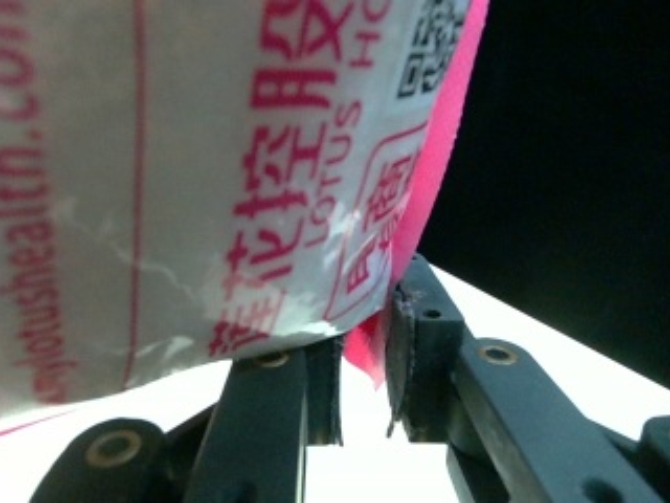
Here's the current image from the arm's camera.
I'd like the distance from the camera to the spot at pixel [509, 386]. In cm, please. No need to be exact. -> 7 centimetres
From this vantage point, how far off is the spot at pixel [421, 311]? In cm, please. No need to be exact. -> 8 centimetres
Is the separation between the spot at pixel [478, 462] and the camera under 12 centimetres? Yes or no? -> yes
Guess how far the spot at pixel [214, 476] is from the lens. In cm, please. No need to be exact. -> 5 centimetres
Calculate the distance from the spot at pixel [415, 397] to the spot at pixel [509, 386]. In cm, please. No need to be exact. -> 2 centimetres
